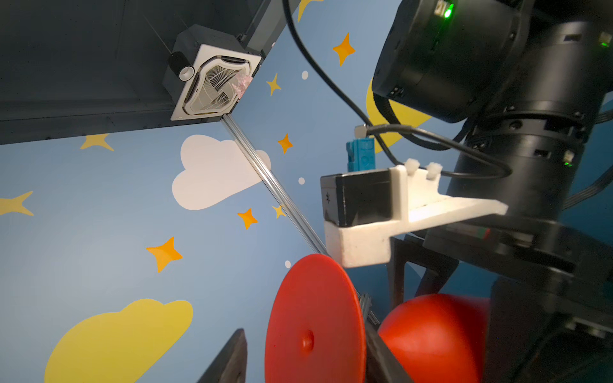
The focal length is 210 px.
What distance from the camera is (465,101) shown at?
12.6 centimetres

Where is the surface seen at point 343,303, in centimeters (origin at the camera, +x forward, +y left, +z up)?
(8.3, -1.6, -3.2)

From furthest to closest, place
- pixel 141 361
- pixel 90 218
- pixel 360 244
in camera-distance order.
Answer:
1. pixel 90 218
2. pixel 141 361
3. pixel 360 244

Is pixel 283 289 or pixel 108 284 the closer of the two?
pixel 283 289

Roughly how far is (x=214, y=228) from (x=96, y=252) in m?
0.234

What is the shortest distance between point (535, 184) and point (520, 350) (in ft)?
0.247

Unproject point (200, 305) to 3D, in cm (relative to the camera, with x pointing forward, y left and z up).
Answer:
(48.1, 22.5, -19.2)

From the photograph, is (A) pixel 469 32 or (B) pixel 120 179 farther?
(B) pixel 120 179

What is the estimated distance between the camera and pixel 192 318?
1.505 feet

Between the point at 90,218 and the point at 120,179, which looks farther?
the point at 120,179

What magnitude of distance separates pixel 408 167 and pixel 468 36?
71 mm

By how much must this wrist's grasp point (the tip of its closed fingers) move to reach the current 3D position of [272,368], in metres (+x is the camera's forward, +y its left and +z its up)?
(0.013, 0.013, -0.021)

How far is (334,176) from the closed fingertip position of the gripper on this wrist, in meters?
0.068

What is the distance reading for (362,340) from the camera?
74mm

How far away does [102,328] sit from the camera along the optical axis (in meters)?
0.362

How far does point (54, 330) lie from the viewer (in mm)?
326

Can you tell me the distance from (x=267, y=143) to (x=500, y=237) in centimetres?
73.9

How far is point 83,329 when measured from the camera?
346 mm

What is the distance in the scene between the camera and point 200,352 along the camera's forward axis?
444 mm

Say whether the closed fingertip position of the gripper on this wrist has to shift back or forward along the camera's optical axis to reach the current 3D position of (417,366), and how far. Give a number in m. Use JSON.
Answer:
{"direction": "forward", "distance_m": 0.018}

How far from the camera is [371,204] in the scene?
0.312 feet

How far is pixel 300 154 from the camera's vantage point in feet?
2.404

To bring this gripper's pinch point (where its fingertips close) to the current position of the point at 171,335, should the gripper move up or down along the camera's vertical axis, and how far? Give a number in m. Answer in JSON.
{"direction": "down", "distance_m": 0.172}

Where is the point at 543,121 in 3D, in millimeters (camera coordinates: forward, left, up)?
(112, -125, 45)

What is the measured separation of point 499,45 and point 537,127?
44 millimetres

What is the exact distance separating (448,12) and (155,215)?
57.1 centimetres

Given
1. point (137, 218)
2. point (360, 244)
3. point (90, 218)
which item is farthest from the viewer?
point (137, 218)
